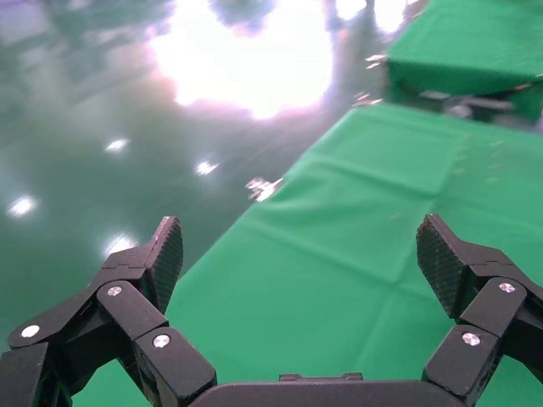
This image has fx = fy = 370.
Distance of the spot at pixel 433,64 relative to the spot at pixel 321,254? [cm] 98.3
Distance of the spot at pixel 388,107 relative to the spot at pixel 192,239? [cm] 68.3
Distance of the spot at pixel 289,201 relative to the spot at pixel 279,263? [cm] 16.3
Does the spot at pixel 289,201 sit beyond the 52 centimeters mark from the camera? yes
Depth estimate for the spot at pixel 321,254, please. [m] 0.668
